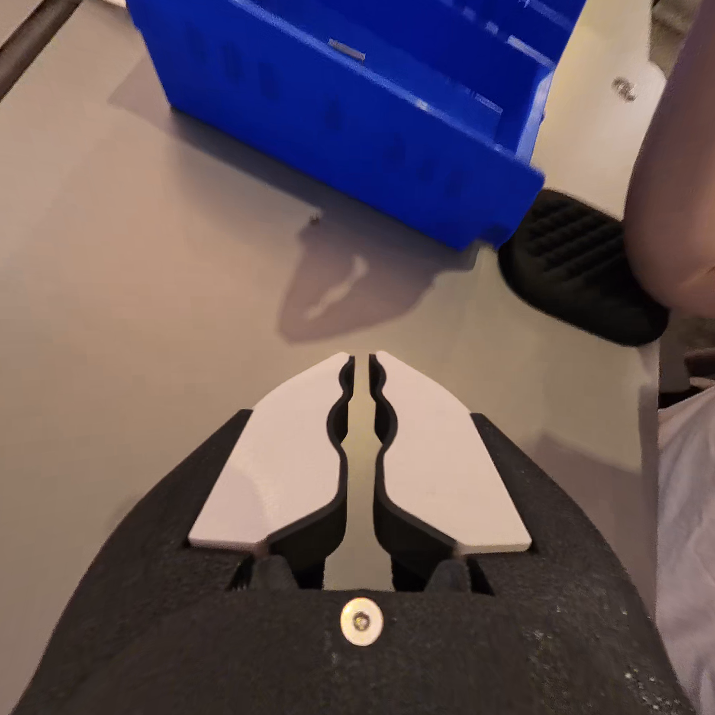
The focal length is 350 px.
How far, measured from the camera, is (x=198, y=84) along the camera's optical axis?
0.840 feet

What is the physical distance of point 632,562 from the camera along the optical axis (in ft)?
0.880

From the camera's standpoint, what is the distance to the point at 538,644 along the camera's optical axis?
45 millimetres

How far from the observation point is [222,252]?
0.265 meters

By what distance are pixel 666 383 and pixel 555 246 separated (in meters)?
0.327

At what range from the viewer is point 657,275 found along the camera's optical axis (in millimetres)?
296

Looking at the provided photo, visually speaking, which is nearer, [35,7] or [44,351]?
[44,351]

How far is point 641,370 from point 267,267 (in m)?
0.355

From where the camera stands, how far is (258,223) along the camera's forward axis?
0.913ft

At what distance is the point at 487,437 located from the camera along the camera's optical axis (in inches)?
3.40

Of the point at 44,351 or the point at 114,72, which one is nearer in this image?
the point at 44,351

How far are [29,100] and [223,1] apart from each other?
0.173 metres

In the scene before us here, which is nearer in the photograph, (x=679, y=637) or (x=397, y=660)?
(x=397, y=660)

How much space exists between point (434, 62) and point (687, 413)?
1.387ft

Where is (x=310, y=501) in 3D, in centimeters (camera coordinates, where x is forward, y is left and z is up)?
(6.9, 1.0, -3.0)

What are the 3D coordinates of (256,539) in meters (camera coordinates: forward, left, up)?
(0.062, 0.018, -0.034)

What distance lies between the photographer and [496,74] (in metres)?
0.352

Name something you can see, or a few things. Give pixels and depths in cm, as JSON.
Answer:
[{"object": "blue bin", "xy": [355, 110], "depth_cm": 22.8}, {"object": "bare grey table", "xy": [85, 299], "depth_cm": 23.3}]
